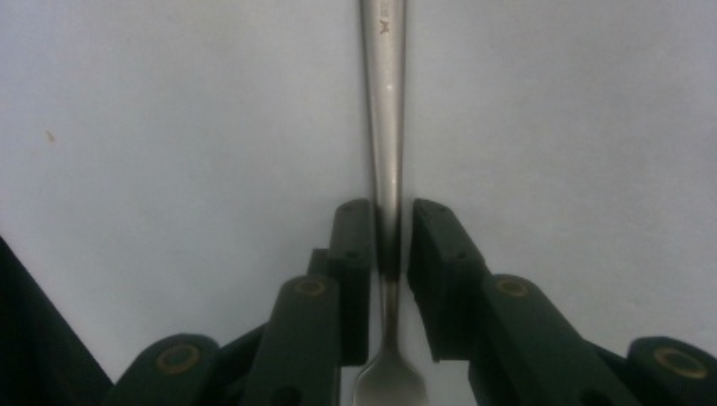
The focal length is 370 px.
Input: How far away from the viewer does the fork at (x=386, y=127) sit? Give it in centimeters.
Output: 10.3
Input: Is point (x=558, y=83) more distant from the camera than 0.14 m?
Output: No
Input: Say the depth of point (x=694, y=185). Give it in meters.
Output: 0.109
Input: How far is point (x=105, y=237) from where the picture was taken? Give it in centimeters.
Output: 11.2
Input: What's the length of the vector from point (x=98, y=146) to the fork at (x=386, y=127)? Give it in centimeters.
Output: 8.5
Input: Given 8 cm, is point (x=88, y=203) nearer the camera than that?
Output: No
